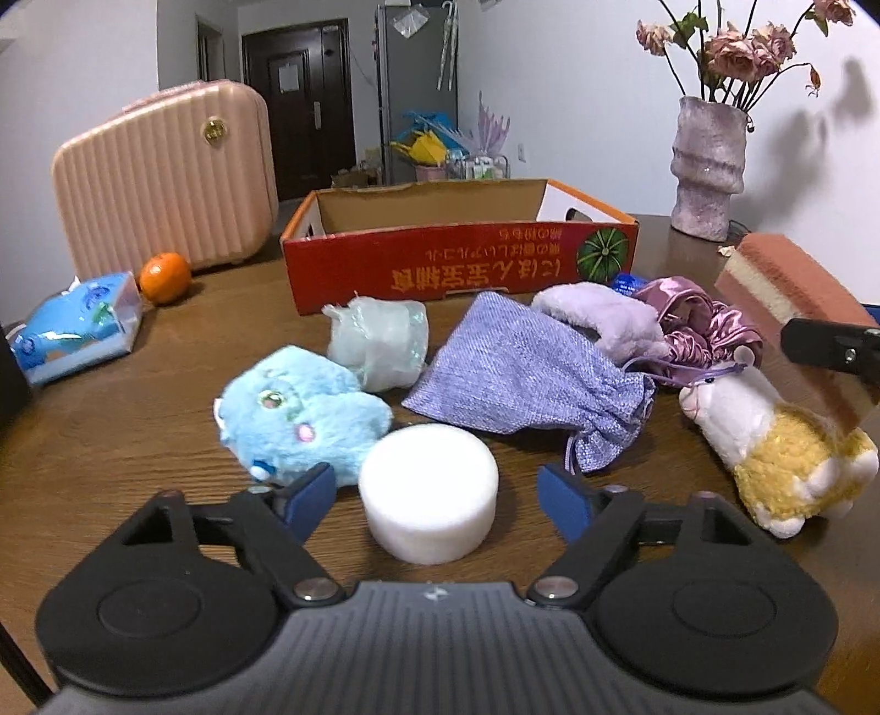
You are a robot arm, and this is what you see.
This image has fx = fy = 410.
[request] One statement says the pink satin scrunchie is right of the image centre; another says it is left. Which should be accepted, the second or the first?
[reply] The first.
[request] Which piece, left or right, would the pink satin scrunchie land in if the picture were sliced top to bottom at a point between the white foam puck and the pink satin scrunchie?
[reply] Right.
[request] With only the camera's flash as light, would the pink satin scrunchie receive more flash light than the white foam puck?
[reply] No.
